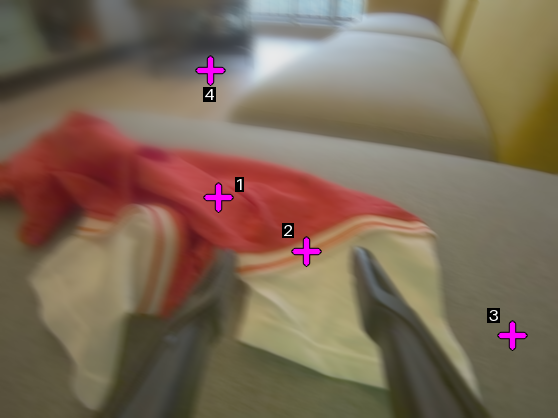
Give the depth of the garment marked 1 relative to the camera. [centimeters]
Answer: I'd say 22.1 cm.
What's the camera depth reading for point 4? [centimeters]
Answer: It's roughly 219.5 cm from the lens.
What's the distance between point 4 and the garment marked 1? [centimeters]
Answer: Best guess: 228.0 cm.
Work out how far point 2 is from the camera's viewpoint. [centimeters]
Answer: About 20.6 cm from the camera.
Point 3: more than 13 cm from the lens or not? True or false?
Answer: True
